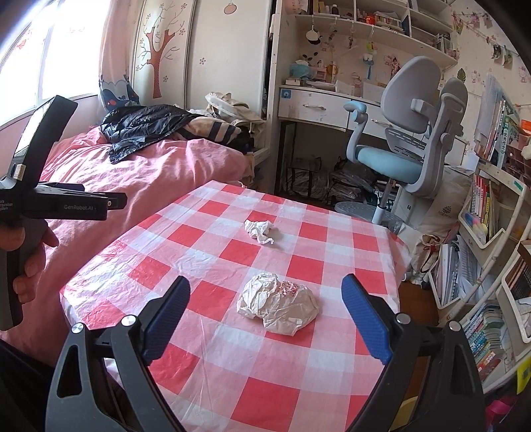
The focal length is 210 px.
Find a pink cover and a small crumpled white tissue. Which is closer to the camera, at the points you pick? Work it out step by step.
Pink cover: pixel (149, 166), depth ≈ 53.4 cm
Small crumpled white tissue: pixel (261, 231), depth ≈ 37.5 cm
Compare the depths: 37.5 < 53.4
Closer to the camera: small crumpled white tissue
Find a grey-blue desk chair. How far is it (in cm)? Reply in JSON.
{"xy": [408, 146], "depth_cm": 57.1}
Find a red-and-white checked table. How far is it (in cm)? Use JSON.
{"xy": [232, 382], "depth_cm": 16.4}
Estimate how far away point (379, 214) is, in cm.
87.5
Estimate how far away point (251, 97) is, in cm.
105.6
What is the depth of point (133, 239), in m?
0.334
